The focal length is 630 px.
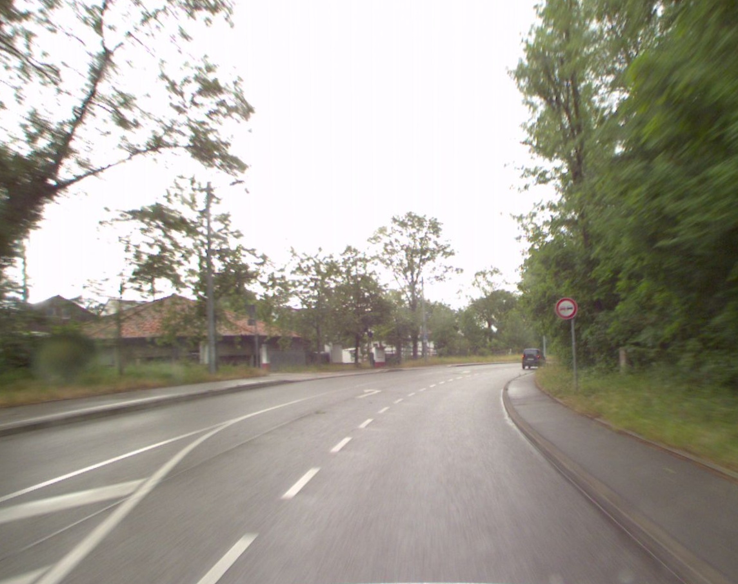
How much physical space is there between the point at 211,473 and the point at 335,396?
1220 cm

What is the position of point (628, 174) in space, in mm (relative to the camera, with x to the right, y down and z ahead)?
(3047, -1331, 7287)

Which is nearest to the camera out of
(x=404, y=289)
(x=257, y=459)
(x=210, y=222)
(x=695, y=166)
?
(x=695, y=166)

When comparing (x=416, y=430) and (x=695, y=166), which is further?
(x=416, y=430)

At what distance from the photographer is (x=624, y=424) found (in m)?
9.79

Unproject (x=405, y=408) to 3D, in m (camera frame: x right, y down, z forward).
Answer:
(1.00, 3.05, 16.25)

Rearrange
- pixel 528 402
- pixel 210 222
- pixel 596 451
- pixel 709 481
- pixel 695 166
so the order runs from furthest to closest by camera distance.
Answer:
pixel 210 222
pixel 528 402
pixel 596 451
pixel 695 166
pixel 709 481

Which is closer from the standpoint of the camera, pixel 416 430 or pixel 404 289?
pixel 416 430

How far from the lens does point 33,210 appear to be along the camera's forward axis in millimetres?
19522

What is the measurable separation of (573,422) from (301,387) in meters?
14.2

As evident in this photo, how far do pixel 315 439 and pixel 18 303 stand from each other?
1542 centimetres

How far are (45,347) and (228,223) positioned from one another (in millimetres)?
10896

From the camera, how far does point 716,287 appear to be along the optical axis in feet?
31.7

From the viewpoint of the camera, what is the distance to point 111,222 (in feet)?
75.1

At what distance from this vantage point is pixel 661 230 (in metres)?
10.0

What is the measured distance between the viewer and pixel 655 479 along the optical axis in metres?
6.19

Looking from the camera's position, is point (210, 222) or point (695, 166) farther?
point (210, 222)

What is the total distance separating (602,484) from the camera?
626 centimetres

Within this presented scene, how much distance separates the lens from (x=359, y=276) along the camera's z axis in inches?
1888

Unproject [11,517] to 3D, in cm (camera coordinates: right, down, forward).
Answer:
(-325, 205, 575)

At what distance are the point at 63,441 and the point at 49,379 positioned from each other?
30.7 feet

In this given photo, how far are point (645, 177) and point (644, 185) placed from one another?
0.11m

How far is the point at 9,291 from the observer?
17.3 metres
